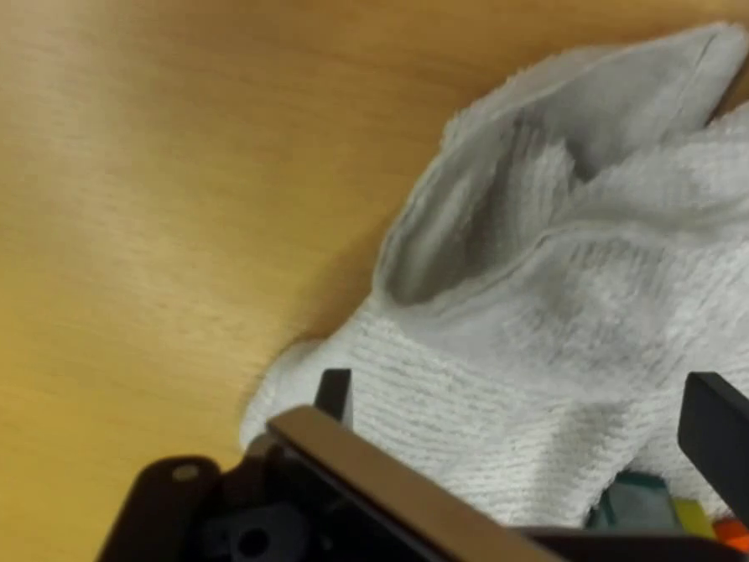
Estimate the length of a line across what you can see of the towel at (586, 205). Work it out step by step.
Real size ≈ 15.0 cm
Edges: (567, 52), (620, 469)
Size in pixels = √((620 − 567)² + (469 − 52)²) = 420 px
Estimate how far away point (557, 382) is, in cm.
20.7
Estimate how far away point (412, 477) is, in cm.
9.7
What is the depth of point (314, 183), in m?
0.230
